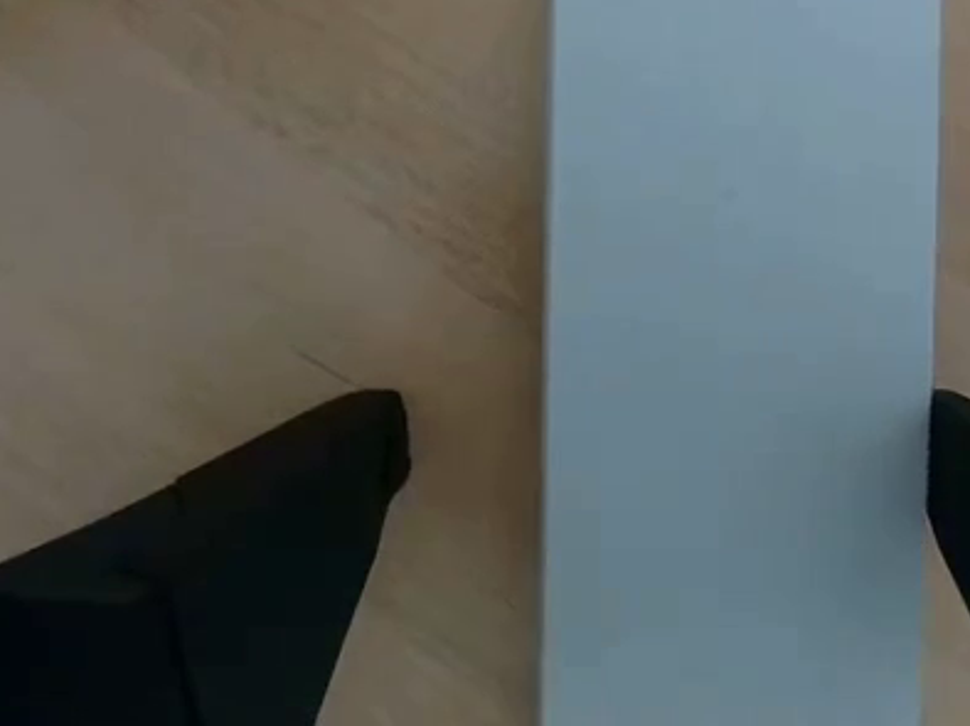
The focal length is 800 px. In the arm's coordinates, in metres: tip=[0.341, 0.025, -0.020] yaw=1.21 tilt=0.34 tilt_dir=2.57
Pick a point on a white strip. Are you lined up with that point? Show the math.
White strip: at (744, 62)
Spot straight below the gripper: (643, 423)
Error right in the picture: about 0.010 m
Error up in the picture: about 0.047 m
Picture right, in the arm's axes = (cos(yaw), sin(yaw)) = (cos(1.21), sin(1.21)) = (0.353, 0.936)
Picture up, in the arm's axes = (-sin(yaw), cos(yaw)) = (-0.936, 0.353)
Move = error right * picture right + error up * picture up = 0.010 * (0.353, 0.936) + 0.047 * (-0.936, 0.353) = (-0.040, 0.026) m
New position = tip + move = (0.341, 0.025) + (-0.040, 0.026) = (0.301, 0.051) m
Distance to move = sqrt((-0.040)^2 + 0.026^2) = 0.048 m
Lined up (within 0.02 m)? 0.048 >= 0.02, so no
